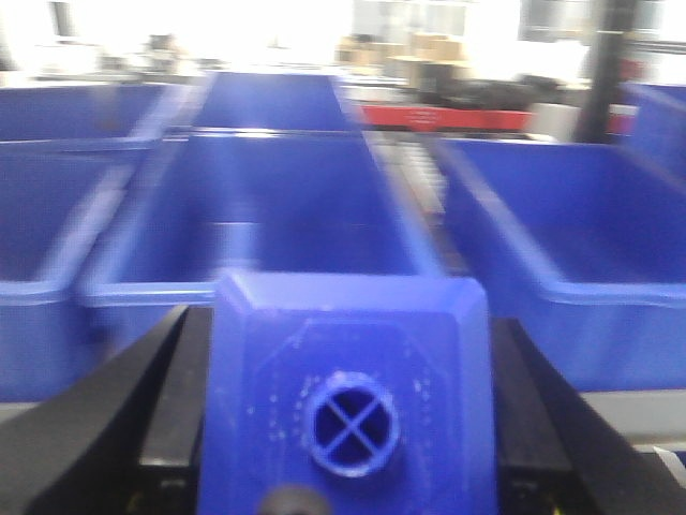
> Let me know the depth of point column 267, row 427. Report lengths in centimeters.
7.8 cm
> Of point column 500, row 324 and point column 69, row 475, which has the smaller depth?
point column 69, row 475
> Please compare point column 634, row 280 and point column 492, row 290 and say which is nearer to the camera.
point column 492, row 290
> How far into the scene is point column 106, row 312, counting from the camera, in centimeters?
52.2 cm
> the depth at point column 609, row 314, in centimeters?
56.4 cm
